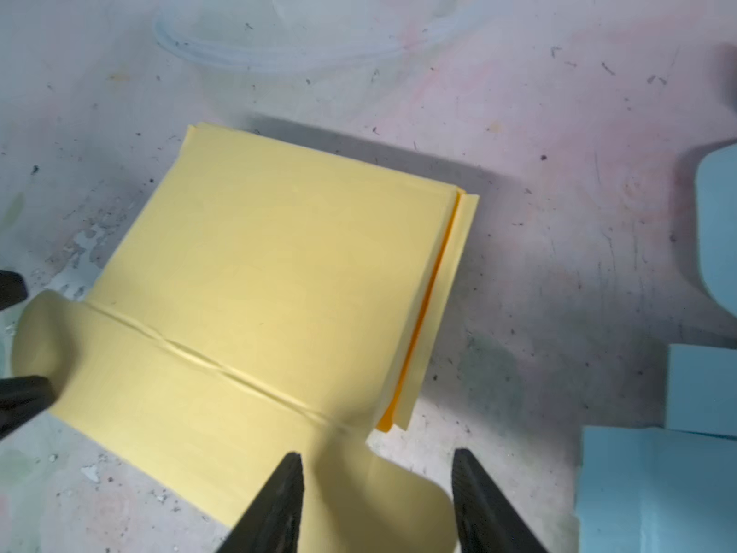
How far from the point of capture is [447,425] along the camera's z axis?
0.539 feet

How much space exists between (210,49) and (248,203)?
0.592 ft

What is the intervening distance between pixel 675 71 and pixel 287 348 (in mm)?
245

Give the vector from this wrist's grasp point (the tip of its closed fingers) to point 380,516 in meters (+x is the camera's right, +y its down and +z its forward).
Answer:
(0.003, 0.014, 0.000)

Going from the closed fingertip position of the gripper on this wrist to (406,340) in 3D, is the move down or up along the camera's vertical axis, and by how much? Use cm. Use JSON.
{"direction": "up", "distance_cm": 3.1}

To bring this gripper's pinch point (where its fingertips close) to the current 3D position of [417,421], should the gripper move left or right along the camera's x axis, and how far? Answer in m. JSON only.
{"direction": "right", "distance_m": 0.027}

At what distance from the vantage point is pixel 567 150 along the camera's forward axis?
0.584 feet

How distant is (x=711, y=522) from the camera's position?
133 millimetres

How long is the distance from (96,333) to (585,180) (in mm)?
250

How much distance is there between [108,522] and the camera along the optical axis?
198 millimetres

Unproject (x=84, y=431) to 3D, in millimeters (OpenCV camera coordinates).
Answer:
(-110, 56, 121)

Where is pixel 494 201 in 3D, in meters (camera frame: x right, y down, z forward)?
(0.073, -0.040, 0.181)

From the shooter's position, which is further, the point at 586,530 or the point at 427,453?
the point at 427,453

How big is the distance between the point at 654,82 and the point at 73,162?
1.337ft

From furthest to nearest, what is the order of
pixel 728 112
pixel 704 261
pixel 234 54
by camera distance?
1. pixel 234 54
2. pixel 728 112
3. pixel 704 261

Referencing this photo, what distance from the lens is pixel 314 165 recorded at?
15.0cm

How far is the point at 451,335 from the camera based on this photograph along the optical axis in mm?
172

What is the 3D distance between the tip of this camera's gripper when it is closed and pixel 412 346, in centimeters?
4.9

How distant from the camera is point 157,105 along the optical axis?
252 mm

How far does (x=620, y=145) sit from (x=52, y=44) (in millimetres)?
454

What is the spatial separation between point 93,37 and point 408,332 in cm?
36.8

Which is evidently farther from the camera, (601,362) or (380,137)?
(380,137)

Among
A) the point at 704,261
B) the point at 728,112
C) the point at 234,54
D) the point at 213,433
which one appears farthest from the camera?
the point at 234,54

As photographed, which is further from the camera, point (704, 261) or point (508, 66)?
point (508, 66)

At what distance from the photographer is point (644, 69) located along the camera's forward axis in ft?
0.582

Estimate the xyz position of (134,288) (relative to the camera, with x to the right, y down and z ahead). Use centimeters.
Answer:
(-10.4, 0.5, 14.0)

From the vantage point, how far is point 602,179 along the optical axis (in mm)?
171
